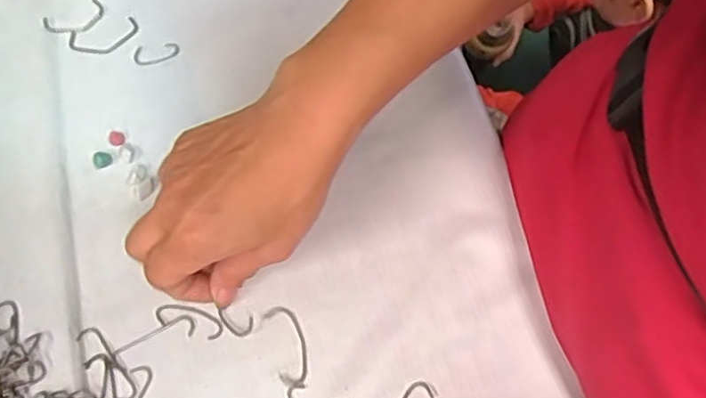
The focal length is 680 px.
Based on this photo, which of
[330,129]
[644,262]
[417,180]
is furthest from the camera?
[417,180]

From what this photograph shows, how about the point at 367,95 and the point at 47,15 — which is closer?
the point at 367,95

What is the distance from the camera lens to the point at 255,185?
300 millimetres

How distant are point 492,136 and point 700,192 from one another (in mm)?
179

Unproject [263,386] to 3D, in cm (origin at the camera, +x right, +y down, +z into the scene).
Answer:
(-4.5, 9.4, 34.5)

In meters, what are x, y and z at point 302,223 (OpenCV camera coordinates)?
(-0.024, 0.011, 0.316)

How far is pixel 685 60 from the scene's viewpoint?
263mm

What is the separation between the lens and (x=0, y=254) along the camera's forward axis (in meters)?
0.37

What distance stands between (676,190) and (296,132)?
0.499 ft

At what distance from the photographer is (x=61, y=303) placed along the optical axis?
14.02 inches

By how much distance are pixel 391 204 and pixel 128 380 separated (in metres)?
0.17

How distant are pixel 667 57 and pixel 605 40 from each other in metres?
0.11

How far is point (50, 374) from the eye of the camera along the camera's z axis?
0.34 m

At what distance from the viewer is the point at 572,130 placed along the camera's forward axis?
324mm

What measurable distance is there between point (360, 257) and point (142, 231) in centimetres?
11.8

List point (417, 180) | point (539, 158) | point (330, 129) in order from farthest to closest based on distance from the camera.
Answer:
point (417, 180) → point (539, 158) → point (330, 129)

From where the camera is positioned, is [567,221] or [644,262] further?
[567,221]

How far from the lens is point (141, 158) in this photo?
15.75 inches

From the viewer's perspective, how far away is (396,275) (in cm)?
37.3

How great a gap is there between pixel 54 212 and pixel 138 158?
55 mm

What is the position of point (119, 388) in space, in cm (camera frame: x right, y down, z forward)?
(-11.7, 9.5, 34.1)

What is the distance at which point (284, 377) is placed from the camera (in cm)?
34.6
